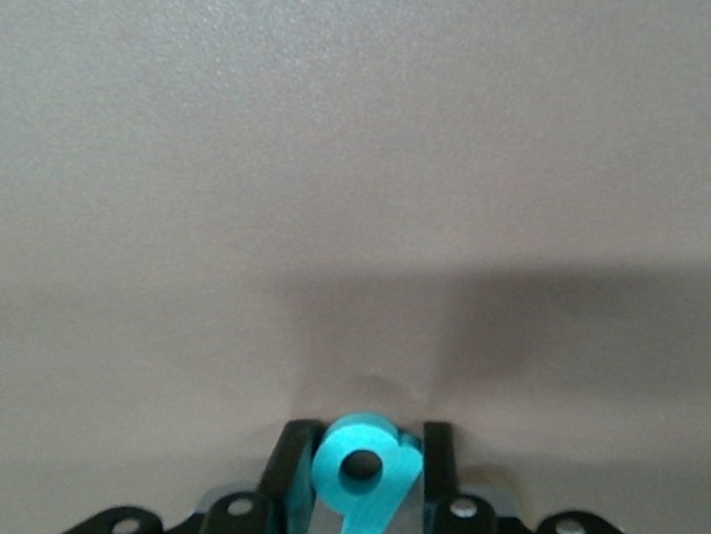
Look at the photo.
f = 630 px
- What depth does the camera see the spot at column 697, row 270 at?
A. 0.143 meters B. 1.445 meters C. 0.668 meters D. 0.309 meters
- A
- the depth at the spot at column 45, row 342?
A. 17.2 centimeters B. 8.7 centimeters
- A
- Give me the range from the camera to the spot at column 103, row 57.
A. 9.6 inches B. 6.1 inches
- B
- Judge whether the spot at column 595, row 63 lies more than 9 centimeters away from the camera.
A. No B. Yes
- B
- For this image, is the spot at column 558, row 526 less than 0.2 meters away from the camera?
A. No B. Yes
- B
